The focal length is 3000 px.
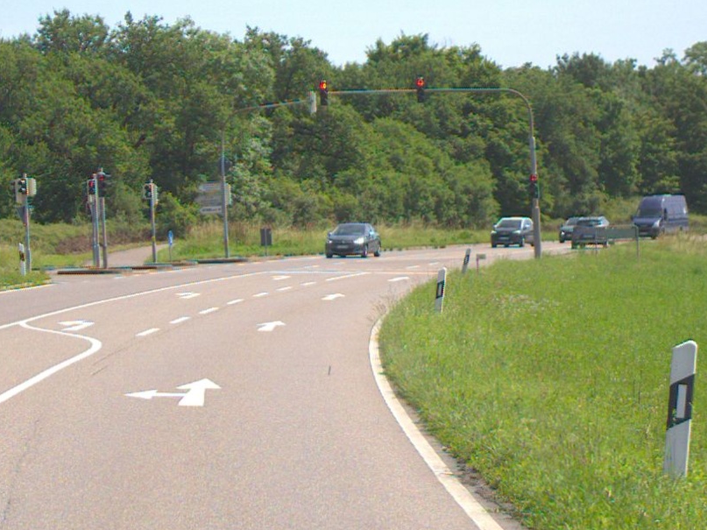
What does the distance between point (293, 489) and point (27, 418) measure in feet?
24.2

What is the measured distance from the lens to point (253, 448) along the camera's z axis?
21505 millimetres

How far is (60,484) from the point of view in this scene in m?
18.4

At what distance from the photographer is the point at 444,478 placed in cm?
1885

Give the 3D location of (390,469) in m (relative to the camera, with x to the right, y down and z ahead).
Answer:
(0.24, 1.31, 19.53)

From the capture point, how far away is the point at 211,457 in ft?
67.3

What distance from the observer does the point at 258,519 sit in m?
16.1

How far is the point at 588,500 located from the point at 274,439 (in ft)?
23.4

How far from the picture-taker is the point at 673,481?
1553 centimetres

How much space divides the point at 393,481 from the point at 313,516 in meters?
2.27

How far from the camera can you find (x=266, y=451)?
20.9 meters

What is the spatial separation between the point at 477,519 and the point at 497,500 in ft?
3.50

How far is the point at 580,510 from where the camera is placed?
15.2 meters

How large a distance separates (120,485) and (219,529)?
9.55 ft

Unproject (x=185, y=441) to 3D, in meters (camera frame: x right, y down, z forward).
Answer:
(-1.23, 1.28, 21.90)

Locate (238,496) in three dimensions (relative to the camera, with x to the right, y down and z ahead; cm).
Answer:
(-67, 134, 1752)

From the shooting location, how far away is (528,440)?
63.4 feet

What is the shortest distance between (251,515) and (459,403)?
293 inches
